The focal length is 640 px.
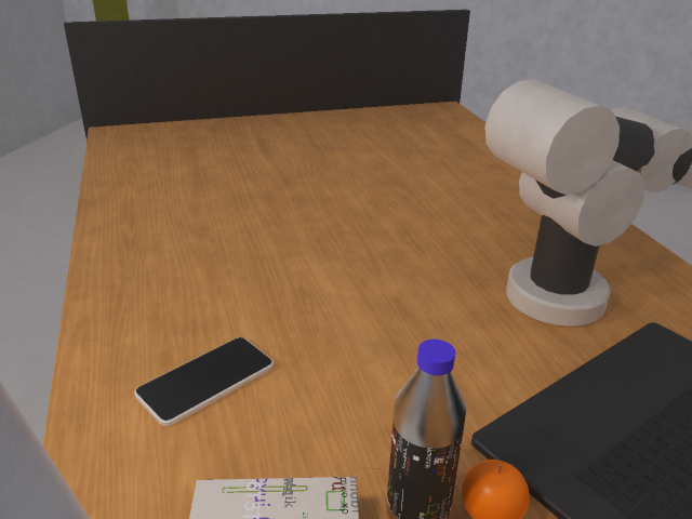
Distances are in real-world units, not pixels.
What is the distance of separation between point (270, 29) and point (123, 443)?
111.7 centimetres

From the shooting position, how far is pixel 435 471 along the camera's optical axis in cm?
54.4

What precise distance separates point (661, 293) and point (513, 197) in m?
0.356

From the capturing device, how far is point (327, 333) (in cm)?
84.8

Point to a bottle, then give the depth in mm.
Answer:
[426, 437], 523 mm

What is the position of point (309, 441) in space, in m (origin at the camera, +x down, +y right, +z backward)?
(0.195, -0.039, -0.685)

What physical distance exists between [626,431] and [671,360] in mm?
159

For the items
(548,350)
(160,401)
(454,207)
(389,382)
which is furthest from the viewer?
(454,207)

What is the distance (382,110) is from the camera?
5.449ft

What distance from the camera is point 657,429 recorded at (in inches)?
27.27

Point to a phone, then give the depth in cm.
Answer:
(202,381), 75.1 cm

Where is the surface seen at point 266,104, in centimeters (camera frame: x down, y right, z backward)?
(-38.8, -19.9, -160.1)

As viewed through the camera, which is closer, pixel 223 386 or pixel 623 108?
pixel 223 386

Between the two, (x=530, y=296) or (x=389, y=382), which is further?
(x=530, y=296)

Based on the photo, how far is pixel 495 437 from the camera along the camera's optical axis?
680mm

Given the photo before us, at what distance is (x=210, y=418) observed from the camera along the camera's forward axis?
2.331 feet

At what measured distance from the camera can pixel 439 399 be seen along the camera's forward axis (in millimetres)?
516

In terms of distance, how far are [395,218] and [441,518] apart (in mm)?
633

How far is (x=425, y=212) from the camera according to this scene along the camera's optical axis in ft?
3.808
